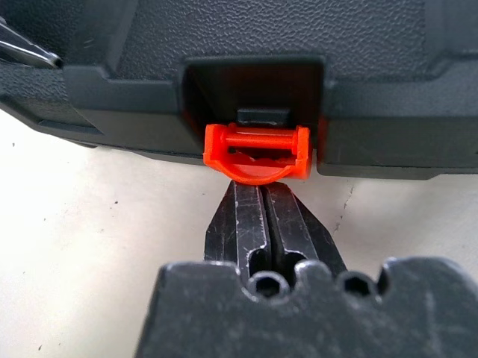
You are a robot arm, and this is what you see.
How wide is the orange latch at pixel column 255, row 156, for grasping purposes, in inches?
0.6 inches
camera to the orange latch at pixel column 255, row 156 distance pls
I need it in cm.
8.4 centimetres
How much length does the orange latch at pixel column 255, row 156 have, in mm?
28 millimetres
